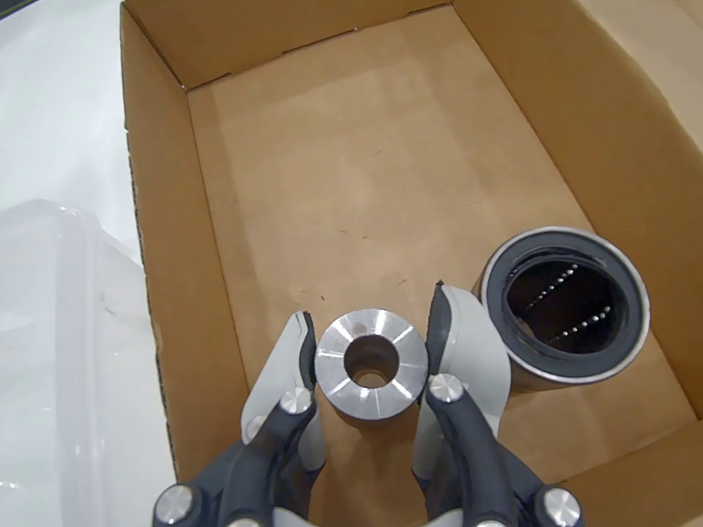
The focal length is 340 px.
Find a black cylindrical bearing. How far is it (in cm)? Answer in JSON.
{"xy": [565, 300], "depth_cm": 12.3}
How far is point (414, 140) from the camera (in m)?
0.205
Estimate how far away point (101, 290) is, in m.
0.092
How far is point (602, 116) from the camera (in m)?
0.152
